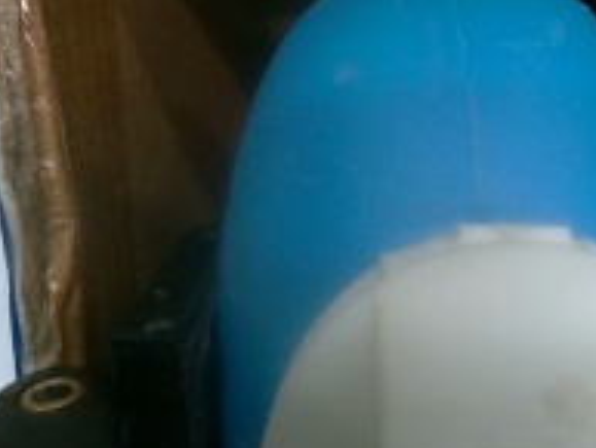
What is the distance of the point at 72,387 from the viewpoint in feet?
0.233

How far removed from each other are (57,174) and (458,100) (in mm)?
47

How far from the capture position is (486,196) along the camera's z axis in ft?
0.216

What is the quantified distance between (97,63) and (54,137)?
1.3 centimetres

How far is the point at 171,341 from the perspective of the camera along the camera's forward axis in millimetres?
71

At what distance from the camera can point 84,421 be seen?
0.066 meters

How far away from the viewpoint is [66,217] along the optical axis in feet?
0.271

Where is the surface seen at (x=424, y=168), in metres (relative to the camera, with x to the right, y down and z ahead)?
(0.013, -0.006, 0.068)

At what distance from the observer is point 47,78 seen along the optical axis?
80mm

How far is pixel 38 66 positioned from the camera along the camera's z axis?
79mm

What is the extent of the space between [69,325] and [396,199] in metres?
0.037

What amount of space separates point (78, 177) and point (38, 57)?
0.015m

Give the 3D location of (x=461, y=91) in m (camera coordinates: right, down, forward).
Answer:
(0.018, -0.014, 0.070)

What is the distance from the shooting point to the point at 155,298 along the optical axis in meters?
0.079

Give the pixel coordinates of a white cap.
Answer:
(458,313)
